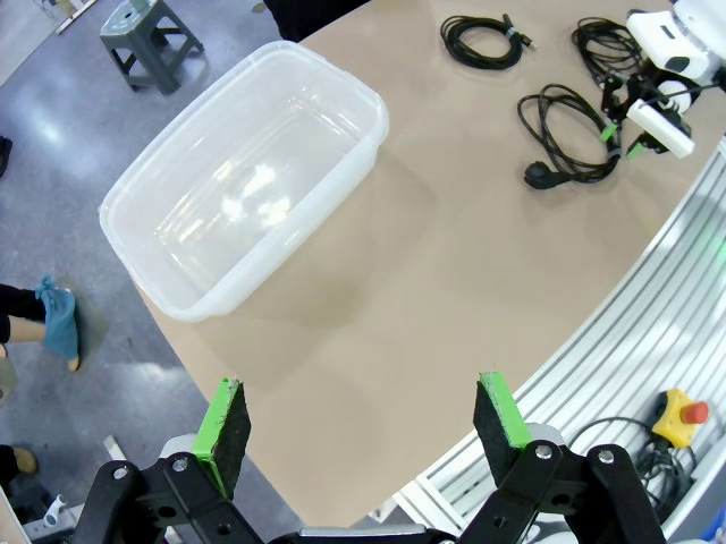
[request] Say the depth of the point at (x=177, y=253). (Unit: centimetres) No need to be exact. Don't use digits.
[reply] Fifty-two centimetres.
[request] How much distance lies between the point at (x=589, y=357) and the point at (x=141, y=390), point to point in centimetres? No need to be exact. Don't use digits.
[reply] One hundred fifty-two centimetres.
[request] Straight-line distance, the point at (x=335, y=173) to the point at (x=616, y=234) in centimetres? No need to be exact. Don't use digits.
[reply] Thirty-nine centimetres.
